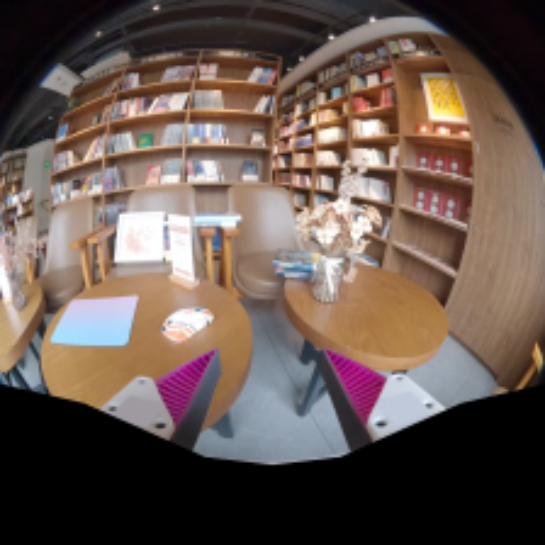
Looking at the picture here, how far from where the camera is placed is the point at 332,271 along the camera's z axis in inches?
21.50

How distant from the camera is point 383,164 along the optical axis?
1.843 m

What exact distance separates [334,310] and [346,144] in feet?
8.354

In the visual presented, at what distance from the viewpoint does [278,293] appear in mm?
907

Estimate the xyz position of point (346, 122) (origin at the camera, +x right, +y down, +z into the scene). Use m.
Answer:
(0.991, -1.990, 2.199)

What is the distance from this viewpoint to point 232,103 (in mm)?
1755

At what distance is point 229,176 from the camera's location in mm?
2091

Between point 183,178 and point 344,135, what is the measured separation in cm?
202.6

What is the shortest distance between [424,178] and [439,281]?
97.7cm

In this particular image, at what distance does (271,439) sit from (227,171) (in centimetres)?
228.0

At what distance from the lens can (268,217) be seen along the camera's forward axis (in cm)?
127.3

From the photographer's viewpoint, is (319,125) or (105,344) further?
(319,125)

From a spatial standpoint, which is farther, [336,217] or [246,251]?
[246,251]

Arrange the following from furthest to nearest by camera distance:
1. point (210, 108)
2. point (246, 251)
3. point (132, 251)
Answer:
point (210, 108) > point (246, 251) > point (132, 251)

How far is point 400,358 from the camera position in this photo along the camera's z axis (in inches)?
14.84

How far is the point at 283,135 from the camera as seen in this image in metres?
3.782

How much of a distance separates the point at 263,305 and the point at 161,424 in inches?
55.50

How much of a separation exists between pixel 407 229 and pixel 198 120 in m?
2.393

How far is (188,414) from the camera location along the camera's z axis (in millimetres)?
77

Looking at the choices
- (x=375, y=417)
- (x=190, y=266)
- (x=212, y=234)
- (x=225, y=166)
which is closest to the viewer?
(x=375, y=417)

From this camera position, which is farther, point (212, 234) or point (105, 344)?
point (212, 234)

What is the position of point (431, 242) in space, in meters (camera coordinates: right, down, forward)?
(1.516, -0.281, 1.590)

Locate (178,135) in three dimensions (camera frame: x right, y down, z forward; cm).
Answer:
(-87.4, -127.2, 153.3)
